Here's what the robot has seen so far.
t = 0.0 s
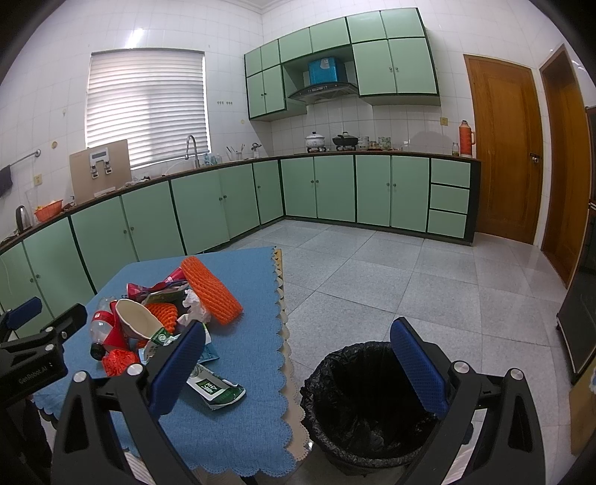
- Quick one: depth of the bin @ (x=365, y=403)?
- 54.5 cm
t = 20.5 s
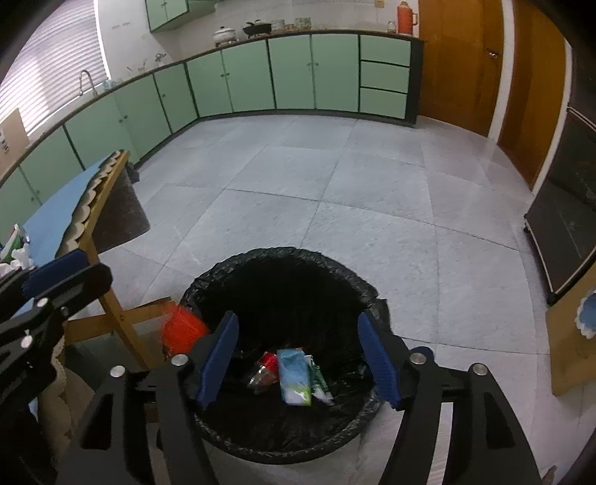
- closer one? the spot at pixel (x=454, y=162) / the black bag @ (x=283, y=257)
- the black bag @ (x=283, y=257)
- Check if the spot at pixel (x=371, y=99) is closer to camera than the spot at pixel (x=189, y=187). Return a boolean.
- false
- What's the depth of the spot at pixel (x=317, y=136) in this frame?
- 138.2 cm
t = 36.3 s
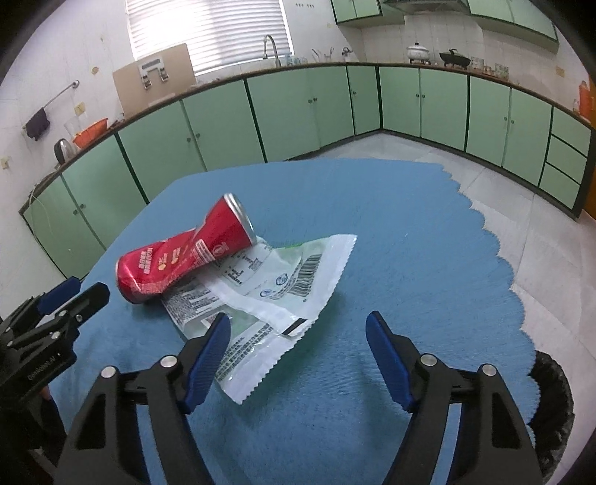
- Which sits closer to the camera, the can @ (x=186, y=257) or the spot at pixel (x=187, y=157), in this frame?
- the can @ (x=186, y=257)
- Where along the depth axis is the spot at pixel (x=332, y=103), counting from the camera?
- 157.8 cm
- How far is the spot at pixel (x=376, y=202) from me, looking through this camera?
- 24.5 cm
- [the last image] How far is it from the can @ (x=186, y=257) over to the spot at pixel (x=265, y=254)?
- 6.7 cm
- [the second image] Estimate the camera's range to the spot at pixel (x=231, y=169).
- 119.9 cm
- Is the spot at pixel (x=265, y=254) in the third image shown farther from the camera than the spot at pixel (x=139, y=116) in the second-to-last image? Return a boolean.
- false
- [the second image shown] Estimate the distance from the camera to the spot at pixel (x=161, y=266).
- 79.4 cm
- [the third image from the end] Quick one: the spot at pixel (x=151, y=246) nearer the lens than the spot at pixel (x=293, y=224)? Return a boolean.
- true
